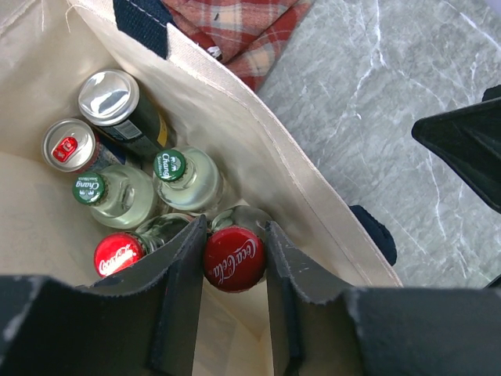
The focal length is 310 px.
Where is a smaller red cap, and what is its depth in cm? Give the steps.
Pixel: (119, 250)
Endpoints: (94, 263), (138, 241)
Size in the image = √((138 - 94)² + (263 - 241)²) = 49 px
Physical size ≈ 2.6 cm
Distance = focal length × physical size / size in the image = 310 × 2.6 / 49 = 16.4 cm
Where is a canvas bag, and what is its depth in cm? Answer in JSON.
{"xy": [55, 43], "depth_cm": 22.3}
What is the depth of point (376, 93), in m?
0.43
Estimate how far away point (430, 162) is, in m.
0.42
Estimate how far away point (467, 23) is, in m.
0.44
